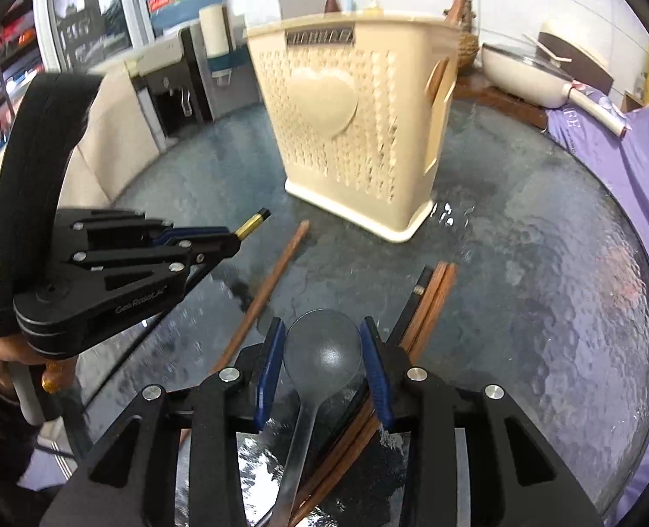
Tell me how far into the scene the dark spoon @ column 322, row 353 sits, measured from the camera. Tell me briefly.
In this image, the depth of the dark spoon @ column 322, row 353 is roughly 0.115 meters.
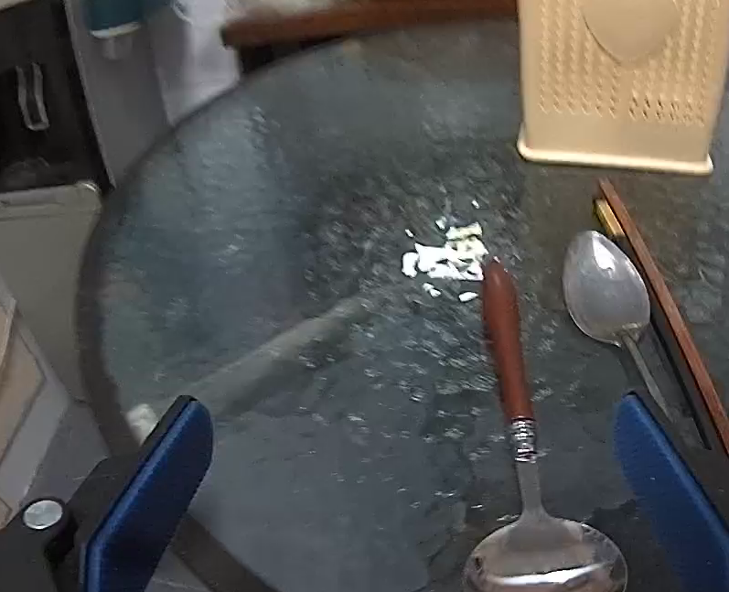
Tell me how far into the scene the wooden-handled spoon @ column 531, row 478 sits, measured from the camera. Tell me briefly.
In this image, the depth of the wooden-handled spoon @ column 531, row 478 is roughly 0.181 meters.
